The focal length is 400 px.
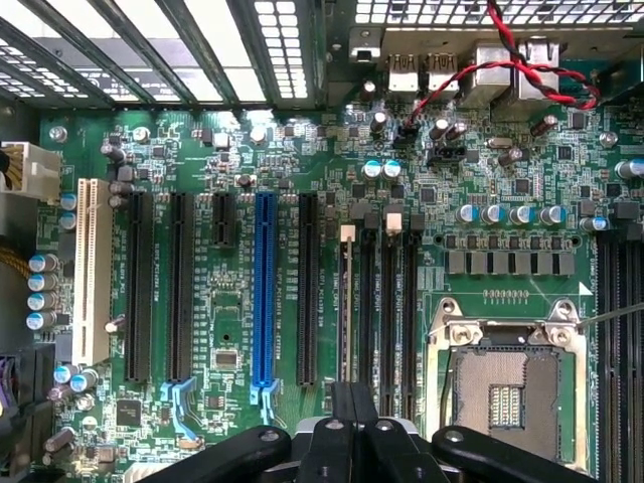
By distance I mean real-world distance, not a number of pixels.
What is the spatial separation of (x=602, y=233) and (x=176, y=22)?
20.1 cm

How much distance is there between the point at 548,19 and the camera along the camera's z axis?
0.500ft

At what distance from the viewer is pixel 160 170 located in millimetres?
195

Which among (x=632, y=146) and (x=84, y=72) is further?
(x=632, y=146)

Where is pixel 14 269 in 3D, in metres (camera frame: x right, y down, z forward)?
(-0.146, 0.011, 0.187)

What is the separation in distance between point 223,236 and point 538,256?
148mm

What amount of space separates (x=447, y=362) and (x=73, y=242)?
0.622ft

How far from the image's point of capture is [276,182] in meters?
0.195

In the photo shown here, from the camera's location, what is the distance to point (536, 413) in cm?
18.7

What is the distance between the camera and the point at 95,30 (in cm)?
13.2

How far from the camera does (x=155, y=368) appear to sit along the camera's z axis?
0.191 meters

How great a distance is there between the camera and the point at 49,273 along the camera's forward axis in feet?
0.627

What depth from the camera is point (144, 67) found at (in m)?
0.160

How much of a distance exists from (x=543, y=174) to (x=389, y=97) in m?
0.084

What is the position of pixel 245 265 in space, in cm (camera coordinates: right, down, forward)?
(-3.7, 0.9, 19.3)

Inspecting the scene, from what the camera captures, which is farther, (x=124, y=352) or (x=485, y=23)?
(x=124, y=352)

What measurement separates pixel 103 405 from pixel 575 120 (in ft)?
0.885

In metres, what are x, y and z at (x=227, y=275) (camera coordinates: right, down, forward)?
(-0.045, 0.014, 0.193)

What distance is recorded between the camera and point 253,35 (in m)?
0.130

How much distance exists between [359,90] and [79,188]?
13.9 cm

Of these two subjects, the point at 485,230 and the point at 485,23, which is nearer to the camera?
the point at 485,23
